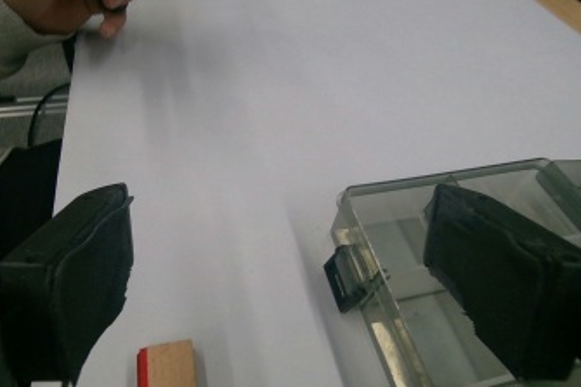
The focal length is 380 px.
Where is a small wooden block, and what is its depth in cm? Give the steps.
Position in the image: (167, 358)
Edges: (137, 363), (193, 363)
Apparent size = 193 - 137 = 56 px
Actual size ≈ 2.4 cm
Distance = focal length * actual size / apparent size = 380 * 2.4 / 56 = 16.3 cm
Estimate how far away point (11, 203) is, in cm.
29.9
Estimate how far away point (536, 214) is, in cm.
23.7
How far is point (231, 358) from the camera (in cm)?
18.2
